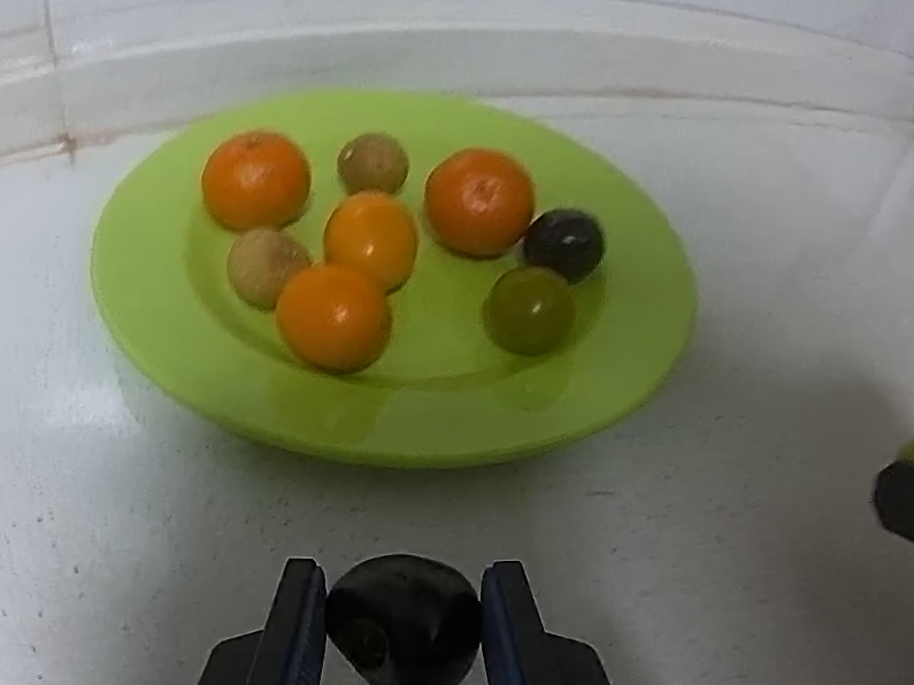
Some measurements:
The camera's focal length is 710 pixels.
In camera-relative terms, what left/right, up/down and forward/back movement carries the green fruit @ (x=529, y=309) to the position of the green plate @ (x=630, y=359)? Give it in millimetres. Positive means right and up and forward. +33, -15, +1
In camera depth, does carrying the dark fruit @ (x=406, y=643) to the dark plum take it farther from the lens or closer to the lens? farther
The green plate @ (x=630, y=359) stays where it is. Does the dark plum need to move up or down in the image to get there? down
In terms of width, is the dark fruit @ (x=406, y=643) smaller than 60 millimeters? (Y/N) Y.
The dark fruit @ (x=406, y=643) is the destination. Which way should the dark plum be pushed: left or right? left
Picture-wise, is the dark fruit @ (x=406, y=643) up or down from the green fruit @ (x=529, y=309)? down
